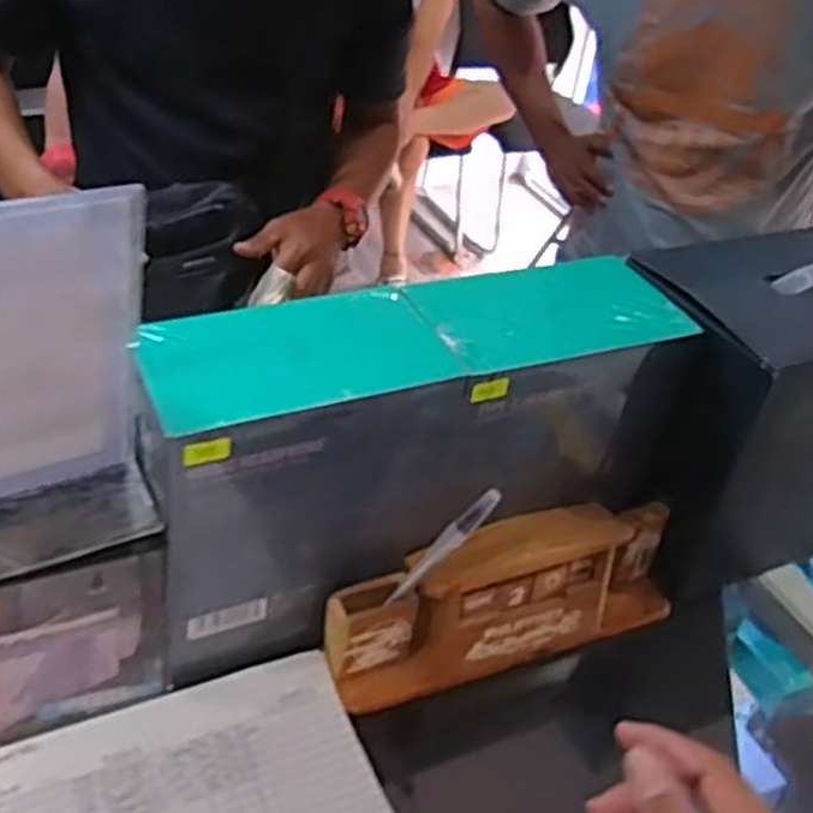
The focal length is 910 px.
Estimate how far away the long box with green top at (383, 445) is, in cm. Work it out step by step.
Edges: (139, 449), (695, 356)
Real size: about 34.3 cm
Apparent size = sqrt((695 - 139)^2 + (449 - 356)^2) = 564 px
Depth = focal length * real size / apparent size = 910 * 34.3 / 564 = 55.3 cm
